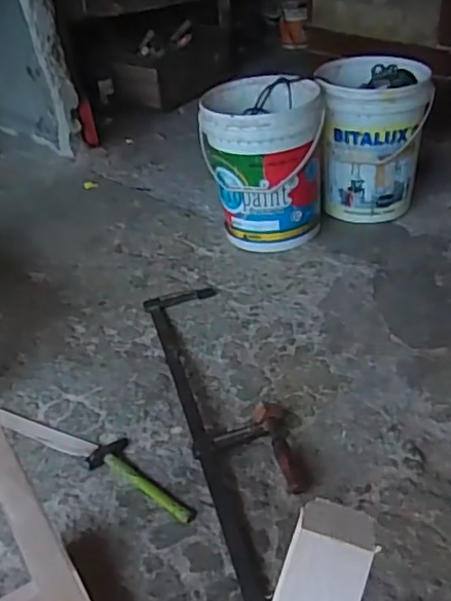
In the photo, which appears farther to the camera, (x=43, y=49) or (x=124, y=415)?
(x=43, y=49)

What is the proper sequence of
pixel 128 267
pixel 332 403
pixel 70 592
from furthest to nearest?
pixel 128 267, pixel 332 403, pixel 70 592

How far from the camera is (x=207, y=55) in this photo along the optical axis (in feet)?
8.969

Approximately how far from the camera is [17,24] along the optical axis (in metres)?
2.141

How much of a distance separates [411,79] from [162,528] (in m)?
1.194

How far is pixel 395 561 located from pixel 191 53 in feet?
7.427

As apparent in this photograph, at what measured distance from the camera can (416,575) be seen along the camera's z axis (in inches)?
35.27

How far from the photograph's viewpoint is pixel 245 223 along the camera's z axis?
1.651 meters

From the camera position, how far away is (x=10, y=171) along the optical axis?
240.0 cm

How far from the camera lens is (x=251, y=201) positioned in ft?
5.252

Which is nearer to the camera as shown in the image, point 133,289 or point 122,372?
point 122,372

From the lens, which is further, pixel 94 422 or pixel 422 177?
pixel 422 177

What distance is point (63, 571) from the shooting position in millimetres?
519

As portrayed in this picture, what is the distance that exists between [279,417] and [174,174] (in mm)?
1223

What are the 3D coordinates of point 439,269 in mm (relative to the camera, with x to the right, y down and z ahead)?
(534, -77, 1540)

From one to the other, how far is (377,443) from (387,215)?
2.646 feet

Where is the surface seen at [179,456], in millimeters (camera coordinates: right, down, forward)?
(-86, 290, 1149)

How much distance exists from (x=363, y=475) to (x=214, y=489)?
0.863 feet

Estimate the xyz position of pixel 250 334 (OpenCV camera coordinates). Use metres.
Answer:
(0.057, 0.078, 1.413)

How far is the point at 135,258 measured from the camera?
1733mm

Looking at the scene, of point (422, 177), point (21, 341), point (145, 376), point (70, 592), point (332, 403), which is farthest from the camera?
point (422, 177)

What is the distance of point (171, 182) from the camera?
2.115 meters

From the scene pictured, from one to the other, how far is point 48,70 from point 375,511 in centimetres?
183.3
